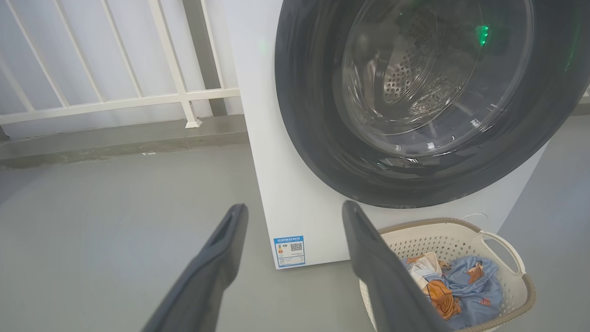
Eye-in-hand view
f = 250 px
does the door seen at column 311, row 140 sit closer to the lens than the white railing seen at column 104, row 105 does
Yes.

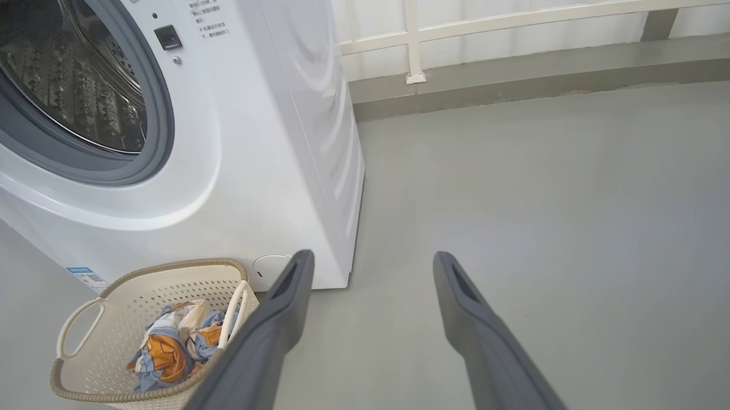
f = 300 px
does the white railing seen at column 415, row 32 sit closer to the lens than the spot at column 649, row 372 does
No.

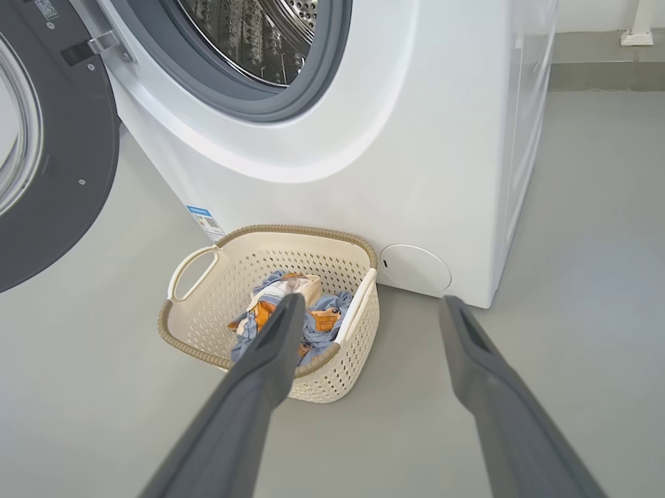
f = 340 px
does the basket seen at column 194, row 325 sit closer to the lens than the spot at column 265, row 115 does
No.

